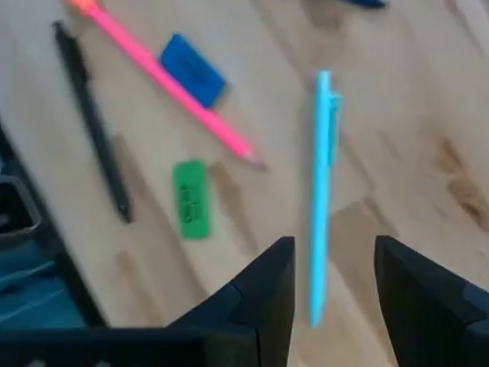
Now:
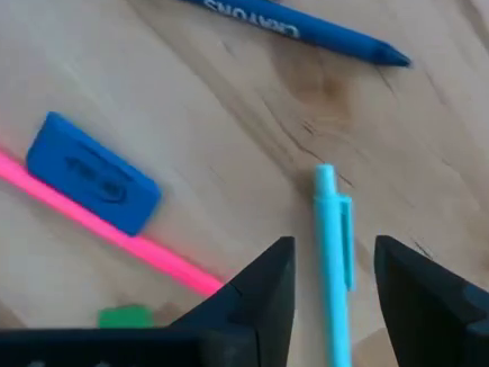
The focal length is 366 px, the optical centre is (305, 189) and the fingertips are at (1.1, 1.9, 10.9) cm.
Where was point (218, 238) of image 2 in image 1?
[254, 118]
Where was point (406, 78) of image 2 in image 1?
[383, 15]
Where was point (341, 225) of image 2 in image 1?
[329, 116]
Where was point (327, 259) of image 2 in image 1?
[317, 142]
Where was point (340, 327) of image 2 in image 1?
[320, 199]
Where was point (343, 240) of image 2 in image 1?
[330, 128]
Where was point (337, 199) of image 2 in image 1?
[328, 96]
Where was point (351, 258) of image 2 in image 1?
[334, 143]
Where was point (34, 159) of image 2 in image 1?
[164, 57]
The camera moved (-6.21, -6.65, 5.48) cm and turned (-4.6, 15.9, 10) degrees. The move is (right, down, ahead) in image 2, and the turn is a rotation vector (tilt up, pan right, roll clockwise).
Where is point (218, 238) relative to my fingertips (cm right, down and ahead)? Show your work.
In image 1: (254, 118)
Lens distortion: small
Without the rotation = (254, 118) rotated by (4.6, -15.9, -10) degrees = (126, 100)
Disparity in y = 100 − 238 = -138 px
Pixels from centre = 100 − 189 = -89 px
Depth = (focal length × move down − pixels from centre × move ahead) / disparity = (366 × (-6.65) − (-89) × 5.48) / (-138) = (-2433.9 − (-487.72)) / (-138) = -1946.18 / (-138) = 14.1 cm
Right of the camera = (x − centre x) × depth / focal length = (218 − 305) × 14.1 / 366 = -3.4 cm
Down from the camera = (y − centre y) × depth / focal length = (238 − 189) × 14.1 / 366 = 1.9 cm
Offset = (right, down, depth) − fingertips = (-3.4, 1.9, 14.1) − (1.1, 1.9, 10.9) = (-4.5, 0.0, 3.2) cm
Between the fingers? no
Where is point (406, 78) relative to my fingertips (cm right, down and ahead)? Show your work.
In image 1: (383, 15)
Lens distortion: small
Without the rotation = (383, 15) rotated by (4.6, -15.9, -10) degrees = (247, -23)
Disparity in x = 247 − 406 = -159 px
Pixels from centre = 247 − 305 = -58 px
Depth = (focal length × move right − pixels from centre × move ahead) / disparity = (366 × (-6.21) − (-58) × 5.48) / (-159) = (-2272.86 − (-317.84)) / (-159) = -1955.02 / (-159) = 12.3 cm
Right of the camera = (x − centre x) × depth / focal length = (406 − 305) × 12.3 / 366 = 3.4 cm
Down from the camera = (y − centre y) × depth / focal length = (78 − 189) × 12.3 / 366 = -3.7 cm
Offset = (right, down, depth) − fingertips = (3.4, -3.7, 12.3) − (1.1, 1.9, 10.9) = (2.3, -5.6, 1.4) cm
Between the fingers? no
